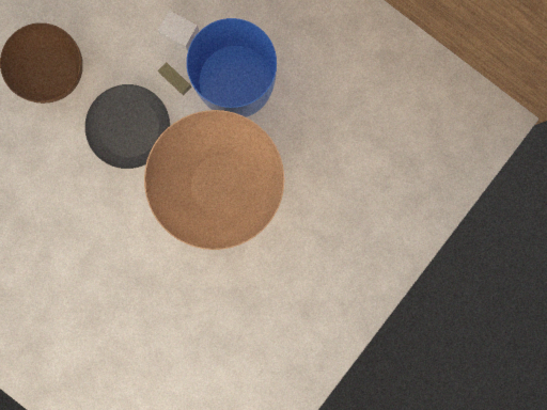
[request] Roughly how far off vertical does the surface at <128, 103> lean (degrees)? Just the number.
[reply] 88
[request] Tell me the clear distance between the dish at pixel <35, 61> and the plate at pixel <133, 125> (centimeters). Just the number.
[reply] 4
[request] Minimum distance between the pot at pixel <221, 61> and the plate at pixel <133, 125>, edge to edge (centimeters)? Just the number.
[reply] 7
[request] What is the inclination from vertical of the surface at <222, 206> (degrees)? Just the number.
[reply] 90
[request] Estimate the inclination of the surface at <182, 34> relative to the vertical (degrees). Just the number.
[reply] 90
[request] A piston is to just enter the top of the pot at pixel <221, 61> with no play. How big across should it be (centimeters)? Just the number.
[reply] 15
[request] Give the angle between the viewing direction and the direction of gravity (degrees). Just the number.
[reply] 2
